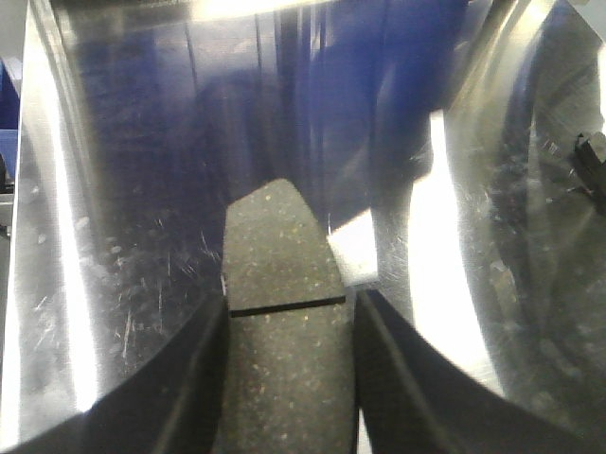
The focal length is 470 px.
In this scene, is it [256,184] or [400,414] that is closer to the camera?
[400,414]

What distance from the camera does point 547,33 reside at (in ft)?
1.716

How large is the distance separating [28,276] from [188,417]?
0.273 metres

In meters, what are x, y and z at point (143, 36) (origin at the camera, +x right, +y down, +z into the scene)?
(-0.143, -0.164, 0.450)

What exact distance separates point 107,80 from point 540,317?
392 millimetres

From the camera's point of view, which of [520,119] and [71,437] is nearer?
[71,437]

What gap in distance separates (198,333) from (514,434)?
63 mm

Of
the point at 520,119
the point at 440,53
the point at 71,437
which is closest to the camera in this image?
the point at 71,437

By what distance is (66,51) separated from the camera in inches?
16.75

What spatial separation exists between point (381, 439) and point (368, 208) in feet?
0.907

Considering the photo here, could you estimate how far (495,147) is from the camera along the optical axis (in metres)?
0.413

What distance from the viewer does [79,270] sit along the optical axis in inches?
12.27

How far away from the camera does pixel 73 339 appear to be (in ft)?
0.943

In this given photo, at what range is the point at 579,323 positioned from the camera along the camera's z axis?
32.8cm

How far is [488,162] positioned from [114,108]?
0.321m

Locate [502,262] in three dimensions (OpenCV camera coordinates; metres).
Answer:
(0.155, 0.041, 0.348)

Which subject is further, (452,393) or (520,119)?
(520,119)

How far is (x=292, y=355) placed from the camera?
0.118 meters

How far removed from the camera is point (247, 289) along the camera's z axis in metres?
0.134

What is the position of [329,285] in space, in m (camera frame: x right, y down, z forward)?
(0.011, 0.022, 0.131)

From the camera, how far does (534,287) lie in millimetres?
339

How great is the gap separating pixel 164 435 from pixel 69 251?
0.286 meters

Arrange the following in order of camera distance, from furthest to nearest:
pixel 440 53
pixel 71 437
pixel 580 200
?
pixel 440 53 → pixel 580 200 → pixel 71 437
